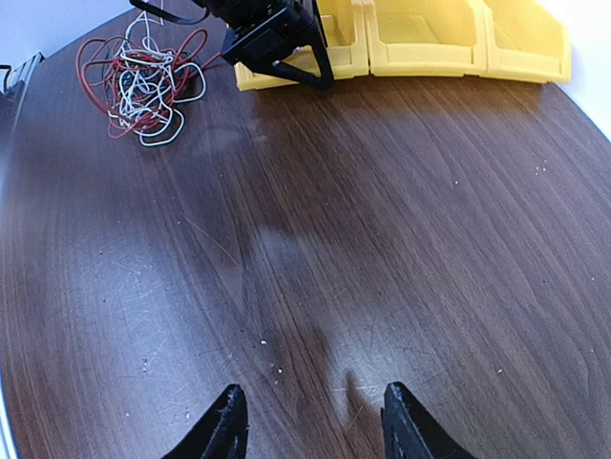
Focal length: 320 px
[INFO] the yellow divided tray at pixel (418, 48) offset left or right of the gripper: 10.1 cm to the right
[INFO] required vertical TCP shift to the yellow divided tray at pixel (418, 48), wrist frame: 13.7 cm up
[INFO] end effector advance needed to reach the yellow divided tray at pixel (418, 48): 24.9 cm
